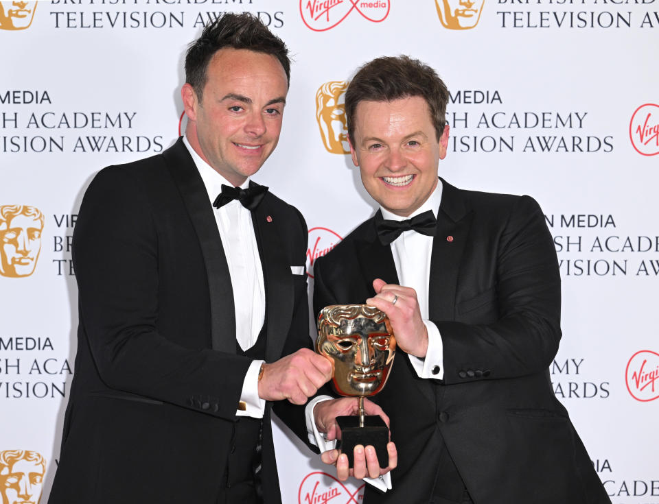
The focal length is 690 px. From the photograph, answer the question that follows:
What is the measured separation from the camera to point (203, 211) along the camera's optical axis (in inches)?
88.7

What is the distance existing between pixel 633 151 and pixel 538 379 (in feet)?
4.85

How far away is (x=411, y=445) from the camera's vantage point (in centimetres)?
222

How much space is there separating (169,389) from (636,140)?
96.0 inches

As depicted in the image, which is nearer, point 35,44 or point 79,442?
point 79,442

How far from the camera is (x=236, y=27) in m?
2.37

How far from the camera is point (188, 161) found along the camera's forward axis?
2.35 m

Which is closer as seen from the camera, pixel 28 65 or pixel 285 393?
pixel 285 393

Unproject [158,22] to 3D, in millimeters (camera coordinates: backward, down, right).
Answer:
(-3189, -1062, -790)

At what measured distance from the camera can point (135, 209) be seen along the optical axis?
83.8 inches

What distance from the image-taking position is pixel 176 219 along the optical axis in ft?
7.22

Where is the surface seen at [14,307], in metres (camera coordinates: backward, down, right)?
(-3.20, 0.26, -1.46)

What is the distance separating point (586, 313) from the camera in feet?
10.6

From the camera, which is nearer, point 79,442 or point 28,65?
point 79,442

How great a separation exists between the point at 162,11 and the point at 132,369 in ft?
6.17

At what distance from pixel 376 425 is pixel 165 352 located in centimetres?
66

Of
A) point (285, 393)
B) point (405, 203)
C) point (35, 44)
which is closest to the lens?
point (285, 393)

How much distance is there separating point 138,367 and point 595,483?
153 centimetres

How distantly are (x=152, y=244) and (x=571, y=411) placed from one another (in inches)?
85.9

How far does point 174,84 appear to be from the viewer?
3.21 m

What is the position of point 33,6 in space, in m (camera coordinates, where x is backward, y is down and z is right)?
(-3.17, -1.13, -1.36)

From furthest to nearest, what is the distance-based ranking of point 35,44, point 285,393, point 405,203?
point 35,44 > point 405,203 > point 285,393

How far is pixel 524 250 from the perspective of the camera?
2.28m
